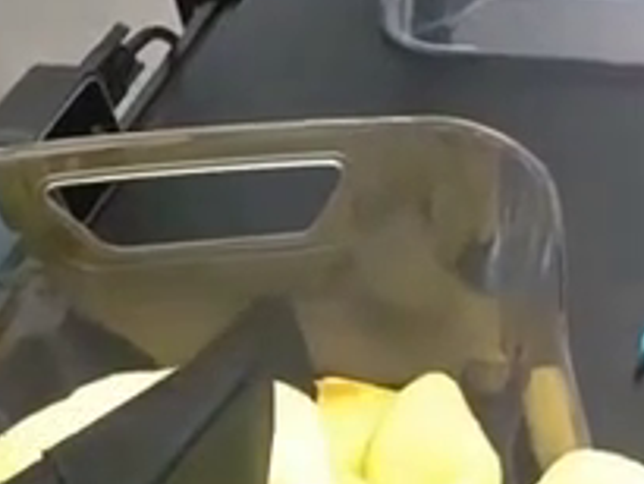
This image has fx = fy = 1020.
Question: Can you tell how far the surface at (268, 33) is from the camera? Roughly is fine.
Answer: 45 centimeters from the camera.

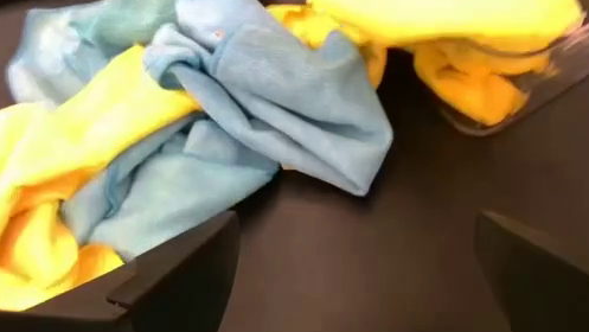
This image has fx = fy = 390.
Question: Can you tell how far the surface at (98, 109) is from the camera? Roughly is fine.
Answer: 35 centimeters from the camera.

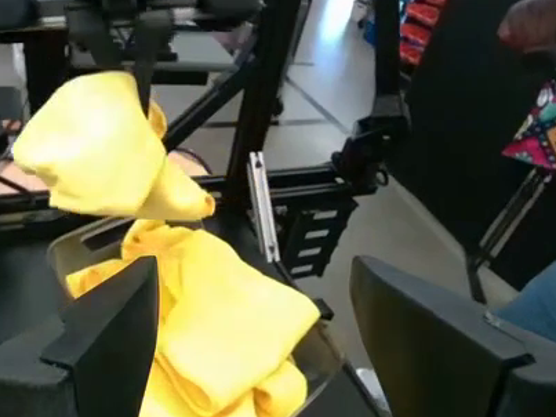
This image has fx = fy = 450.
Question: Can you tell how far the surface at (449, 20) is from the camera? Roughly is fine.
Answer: 218 centimeters from the camera.

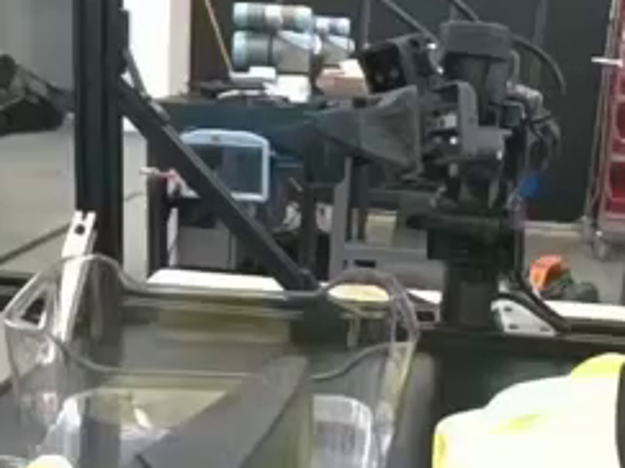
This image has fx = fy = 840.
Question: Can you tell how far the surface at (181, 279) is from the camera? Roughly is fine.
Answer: 94 centimeters from the camera.

